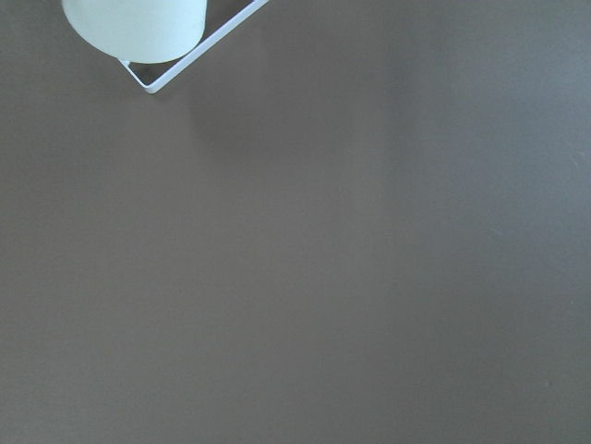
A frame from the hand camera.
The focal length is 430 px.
> Roughly how far is the surface at (193, 402) from the surface at (125, 385) in the actual scene? In millimetres, please. Return JSON.
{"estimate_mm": 56}
> How far apart, point to point, are the surface at (563, 318) and the surface at (177, 85)? In millimetres, please. Return JSON.
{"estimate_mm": 363}
> For this image, is the surface at (193, 402) less than 500 millimetres away from the camera? Return JSON.
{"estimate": true}
> I want to know how far the surface at (500, 243) is from the surface at (18, 233). In millimetres, please. Return JSON.
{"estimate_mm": 385}
> Looking at this photo, what's the depth of the surface at (177, 85)? In millimetres, please. Return JSON.
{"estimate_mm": 343}
> How far is the surface at (563, 318) from where the picture was taken? In millimetres, please. Return JSON.
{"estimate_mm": 347}
> How far away does the surface at (125, 385) sit from the point where this was shot? In millimetres, please. Return JSON.
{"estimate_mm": 338}
